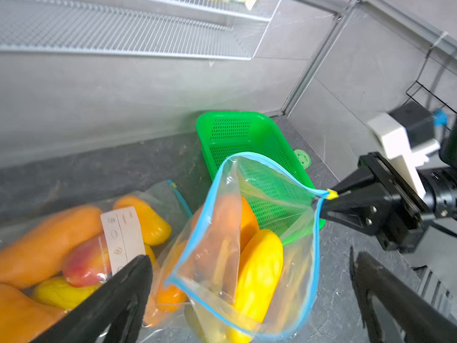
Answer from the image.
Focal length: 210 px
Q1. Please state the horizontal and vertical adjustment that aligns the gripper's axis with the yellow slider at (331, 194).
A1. 9.3 centimeters right, 6.6 centimeters down

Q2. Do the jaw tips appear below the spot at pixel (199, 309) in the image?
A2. no

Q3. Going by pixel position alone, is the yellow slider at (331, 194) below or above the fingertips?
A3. above

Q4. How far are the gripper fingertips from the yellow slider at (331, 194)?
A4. 17.6 centimeters

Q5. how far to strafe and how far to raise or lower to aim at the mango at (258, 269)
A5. 0.7 centimeters right, 13.9 centimeters down

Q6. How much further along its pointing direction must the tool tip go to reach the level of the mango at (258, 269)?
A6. 9.7 centimeters

